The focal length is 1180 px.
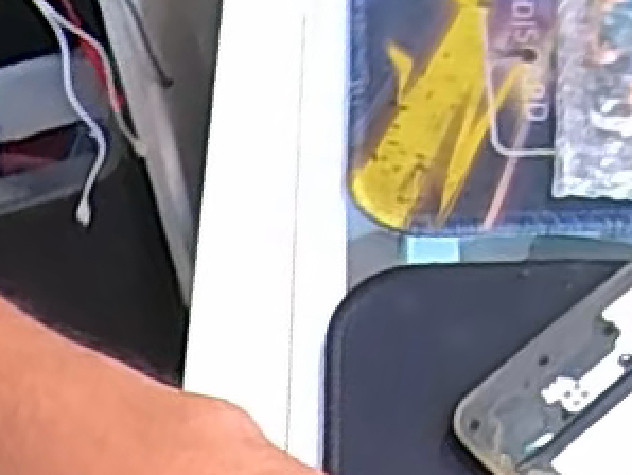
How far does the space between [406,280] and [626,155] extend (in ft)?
0.225

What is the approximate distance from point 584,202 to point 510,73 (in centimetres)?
5.2

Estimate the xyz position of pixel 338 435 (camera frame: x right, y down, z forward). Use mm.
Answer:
(5, 46, 277)

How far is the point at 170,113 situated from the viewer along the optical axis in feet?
3.901

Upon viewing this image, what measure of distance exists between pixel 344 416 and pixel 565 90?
115 millimetres

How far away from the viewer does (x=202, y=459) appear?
230 mm

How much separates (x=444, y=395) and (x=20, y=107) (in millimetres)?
1130

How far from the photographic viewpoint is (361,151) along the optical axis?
0.326 meters

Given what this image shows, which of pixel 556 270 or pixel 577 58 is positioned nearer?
pixel 556 270

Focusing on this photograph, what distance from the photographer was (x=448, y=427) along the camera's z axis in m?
0.267

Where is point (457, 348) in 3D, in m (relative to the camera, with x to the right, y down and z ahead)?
(0.034, 0.027, 0.281)

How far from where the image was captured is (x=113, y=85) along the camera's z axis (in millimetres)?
1080

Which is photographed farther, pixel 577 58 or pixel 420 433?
pixel 577 58

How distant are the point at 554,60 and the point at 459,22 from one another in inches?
1.27

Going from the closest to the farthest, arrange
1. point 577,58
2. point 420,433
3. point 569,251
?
point 420,433 < point 569,251 < point 577,58

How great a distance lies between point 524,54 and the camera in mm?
342

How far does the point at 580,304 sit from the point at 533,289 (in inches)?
0.55

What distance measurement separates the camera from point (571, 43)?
13.13 inches

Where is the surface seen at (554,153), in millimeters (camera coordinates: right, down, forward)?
(64, -23, 314)

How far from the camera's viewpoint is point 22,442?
0.232m

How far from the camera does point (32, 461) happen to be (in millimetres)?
229

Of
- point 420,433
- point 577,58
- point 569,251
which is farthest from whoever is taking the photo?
point 577,58
